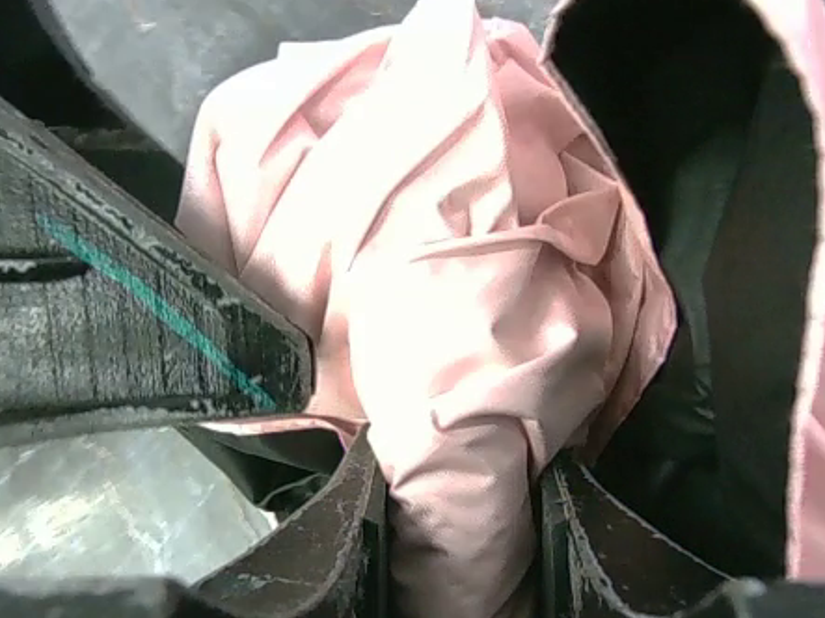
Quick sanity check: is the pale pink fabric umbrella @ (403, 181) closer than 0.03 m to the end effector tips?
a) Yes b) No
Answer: b)
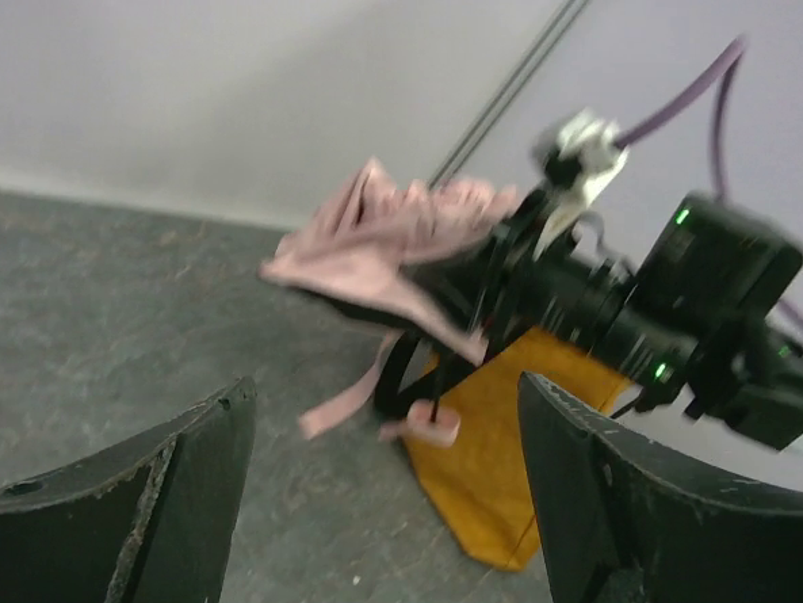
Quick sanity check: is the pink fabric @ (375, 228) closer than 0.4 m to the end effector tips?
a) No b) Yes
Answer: b)
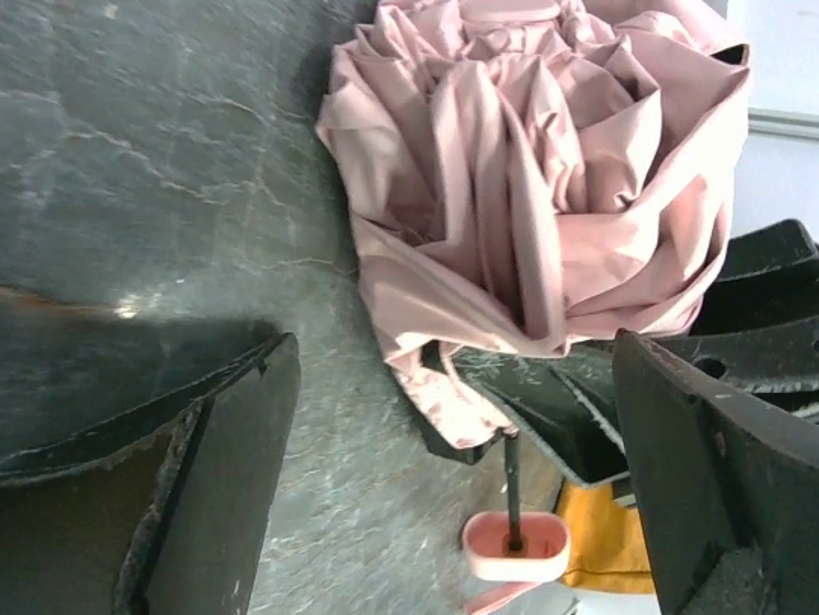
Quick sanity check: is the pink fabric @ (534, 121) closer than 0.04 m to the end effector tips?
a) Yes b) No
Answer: b)
